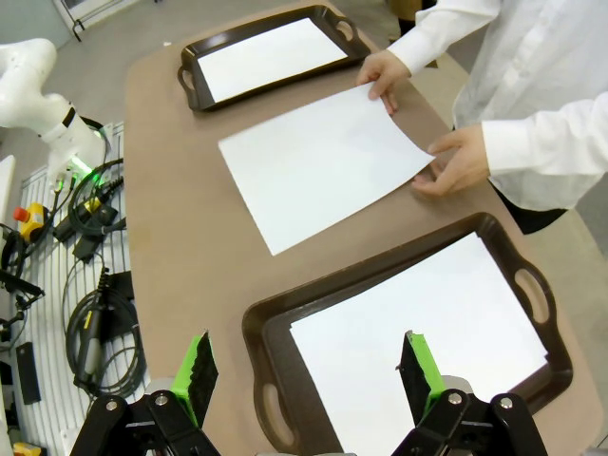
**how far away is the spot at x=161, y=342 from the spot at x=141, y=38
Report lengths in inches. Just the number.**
123.9

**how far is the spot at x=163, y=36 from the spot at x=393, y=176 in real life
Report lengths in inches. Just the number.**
113.5

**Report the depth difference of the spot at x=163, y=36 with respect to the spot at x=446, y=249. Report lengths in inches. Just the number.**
78.4

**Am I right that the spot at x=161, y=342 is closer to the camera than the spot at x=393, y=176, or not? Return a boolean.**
true

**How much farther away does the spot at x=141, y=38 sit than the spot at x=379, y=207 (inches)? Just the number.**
79.4

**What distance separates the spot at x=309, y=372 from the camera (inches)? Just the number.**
16.3

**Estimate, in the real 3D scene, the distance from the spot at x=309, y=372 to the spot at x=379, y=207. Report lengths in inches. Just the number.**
10.2

